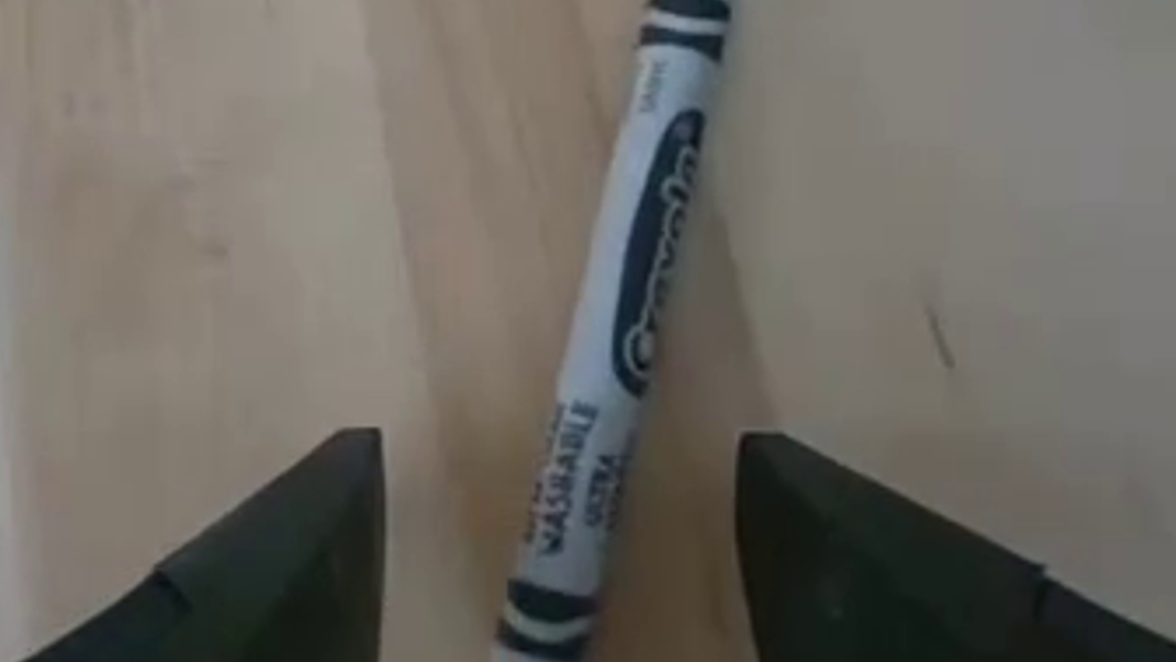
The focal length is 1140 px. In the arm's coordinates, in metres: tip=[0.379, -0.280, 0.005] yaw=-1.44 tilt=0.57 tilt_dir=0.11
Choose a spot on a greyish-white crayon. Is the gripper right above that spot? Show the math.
Greyish-white crayon: at (610, 383)
Going straight down, the gripper lands at: (566, 481)
Error right in the image: about 0.003 m
Error up in the image: about 0.010 m
Image right, in the arm's axes = (cos(yaw), sin(yaw)) = (cos(-1.44), sin(-1.44)) = (0.130, -0.991)
Image up, in the arm's axes = (-sin(yaw), cos(yaw)) = (0.991, 0.130)
Move = error right * image right + error up * image up = 0.003 * (0.130, -0.991) + 0.010 * (0.991, 0.130) = (0.010, -0.002) m
New position = tip + move = (0.379, -0.280) + (0.010, -0.002) = (0.389, -0.282) m
Distance to move = sqrt(0.010^2 + (-0.002)^2) = 0.010 m
Lined up (within 0.02 m)? 0.010 < 0.02, so yes
